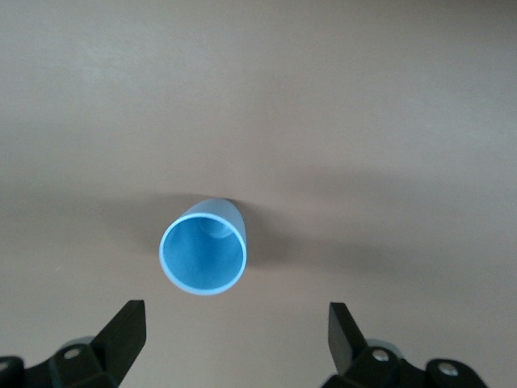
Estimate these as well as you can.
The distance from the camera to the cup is 37 cm.
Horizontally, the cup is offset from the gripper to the left.
